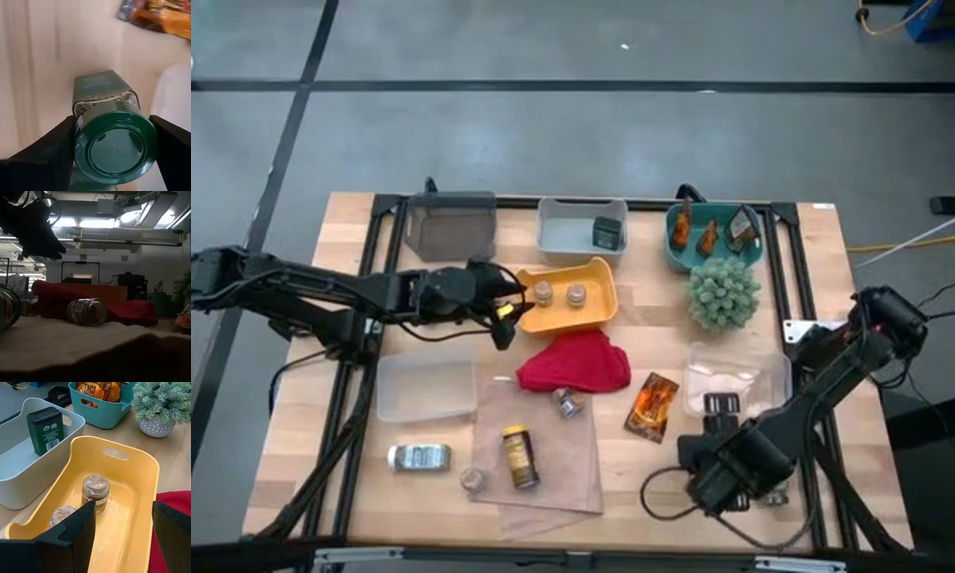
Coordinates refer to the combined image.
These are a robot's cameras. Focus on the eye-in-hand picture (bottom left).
Prompt: Vertically, in the gripper's view, how far is the fuzzy green plant seen at (x=162, y=401) from the jaws' center line (centimeters)? Format: JSON Positive means down.
Response: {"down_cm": -8.7}

Prompt: Distance of the teal bin seen at (x=112, y=411) from the gripper fingertips (centimeters)? Format: JSON
Response: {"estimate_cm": 33.7}

Prompt: Give the lateral move that would center the gripper on the yellow bin seen at (x=144, y=477). Use centimeters. Format: JSON Positive means left.
Response: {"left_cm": -5.7}

Prompt: Is the fuzzy green plant seen at (x=162, y=401) right of the gripper or left of it? Format: JSON
Response: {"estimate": "right"}

